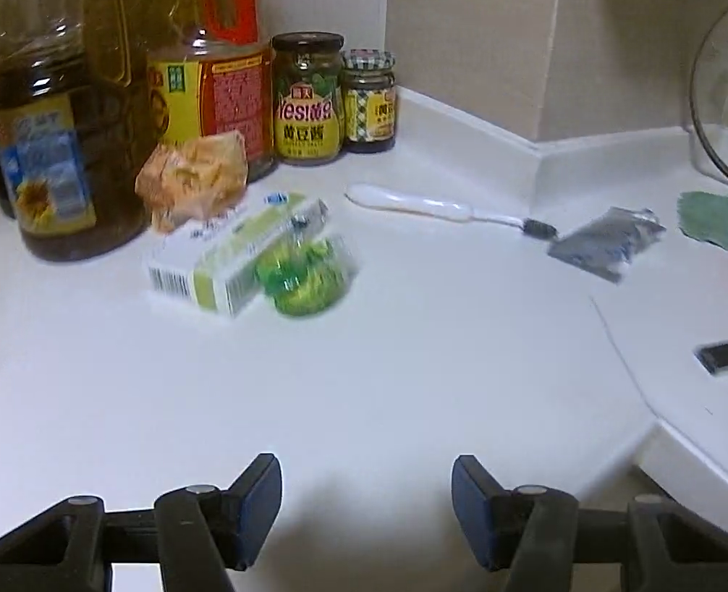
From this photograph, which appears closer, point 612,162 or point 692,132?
point 612,162

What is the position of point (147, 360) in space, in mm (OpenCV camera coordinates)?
(-124, 36, 291)

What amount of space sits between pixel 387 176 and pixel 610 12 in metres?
0.264

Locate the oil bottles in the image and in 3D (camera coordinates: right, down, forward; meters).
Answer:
(58,116), at (-0.202, -0.123, 0.304)

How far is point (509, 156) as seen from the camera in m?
0.454

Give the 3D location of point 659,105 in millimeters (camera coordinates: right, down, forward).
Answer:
(334, -223, 524)

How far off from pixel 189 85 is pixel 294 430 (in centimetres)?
29.9

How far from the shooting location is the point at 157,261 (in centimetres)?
32.9

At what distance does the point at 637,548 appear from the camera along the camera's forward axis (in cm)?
7.2

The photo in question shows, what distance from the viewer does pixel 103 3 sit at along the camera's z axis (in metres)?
0.313

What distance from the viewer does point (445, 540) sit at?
21.0 centimetres

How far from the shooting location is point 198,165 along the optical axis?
0.368 meters

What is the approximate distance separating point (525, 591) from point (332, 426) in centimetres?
20.0

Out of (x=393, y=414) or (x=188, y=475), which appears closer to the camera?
(x=188, y=475)

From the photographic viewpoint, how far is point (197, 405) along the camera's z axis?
266 millimetres

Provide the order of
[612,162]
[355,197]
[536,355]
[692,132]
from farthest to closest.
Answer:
1. [692,132]
2. [612,162]
3. [355,197]
4. [536,355]

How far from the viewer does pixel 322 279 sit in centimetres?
32.1

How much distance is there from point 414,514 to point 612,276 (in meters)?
0.259
